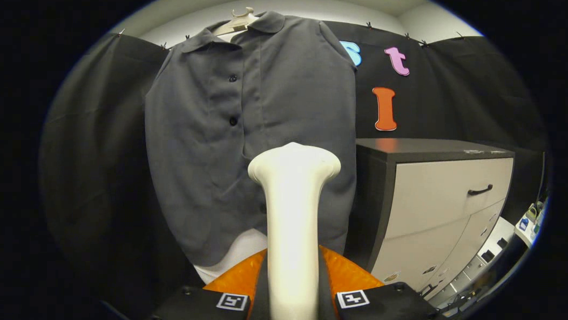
**Question:** Roughly how far is the surface at (394, 268) from the surface at (296, 50) in the actual scene? Roughly is fine.
**Answer:** about 0.57m

**Question:** If I drew a straight line from the surface at (387, 117) to the surface at (328, 53), how long would it be? Roughly is fine.
**Answer:** about 0.87m

**Question:** I wonder if the surface at (387, 117) is further away from the camera than the surface at (190, 82).
**Answer:** yes

**Question:** From the camera, how far is the surface at (394, 268)? Roughly is fine.
**Answer:** about 0.27m

**Question:** What's the spatial distance between the surface at (177, 84) and the surface at (190, 82)? Roughly is fine.
**Answer:** about 0.04m

